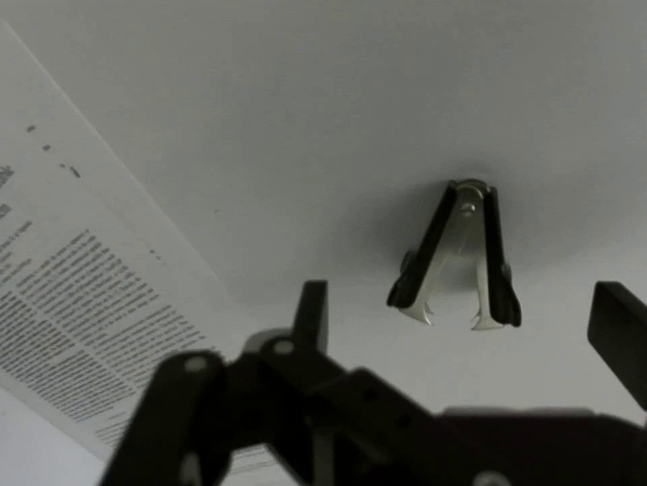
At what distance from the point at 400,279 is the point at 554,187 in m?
0.07

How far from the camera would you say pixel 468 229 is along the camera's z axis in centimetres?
17.7

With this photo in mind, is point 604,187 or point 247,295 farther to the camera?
point 247,295

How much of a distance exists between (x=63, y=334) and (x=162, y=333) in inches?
2.81

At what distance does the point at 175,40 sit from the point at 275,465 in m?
0.29

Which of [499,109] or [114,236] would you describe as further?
[114,236]

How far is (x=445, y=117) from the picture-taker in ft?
0.56

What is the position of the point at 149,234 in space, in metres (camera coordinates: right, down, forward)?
(-0.083, -0.004, 0.246)

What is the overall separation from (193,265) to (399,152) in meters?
0.12

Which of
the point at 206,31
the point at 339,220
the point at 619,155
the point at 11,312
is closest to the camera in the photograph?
the point at 619,155

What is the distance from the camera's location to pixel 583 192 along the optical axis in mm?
170

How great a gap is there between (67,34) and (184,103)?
0.161 feet

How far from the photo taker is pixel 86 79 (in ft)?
0.68

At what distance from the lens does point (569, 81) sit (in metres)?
0.15

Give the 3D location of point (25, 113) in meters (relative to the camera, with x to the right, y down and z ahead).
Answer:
(-0.127, -0.055, 0.224)

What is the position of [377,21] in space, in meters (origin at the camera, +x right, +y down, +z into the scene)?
(0.018, -0.071, 0.160)

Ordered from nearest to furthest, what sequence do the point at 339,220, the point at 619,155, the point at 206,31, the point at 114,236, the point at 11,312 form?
the point at 619,155, the point at 206,31, the point at 339,220, the point at 114,236, the point at 11,312

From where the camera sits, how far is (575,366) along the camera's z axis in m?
0.22

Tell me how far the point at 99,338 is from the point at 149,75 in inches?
7.08

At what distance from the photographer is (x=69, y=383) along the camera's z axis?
35.1 centimetres

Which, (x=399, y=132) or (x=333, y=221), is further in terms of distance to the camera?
(x=333, y=221)

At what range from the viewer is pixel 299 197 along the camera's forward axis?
0.21 meters

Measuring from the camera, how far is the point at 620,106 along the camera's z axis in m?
0.15
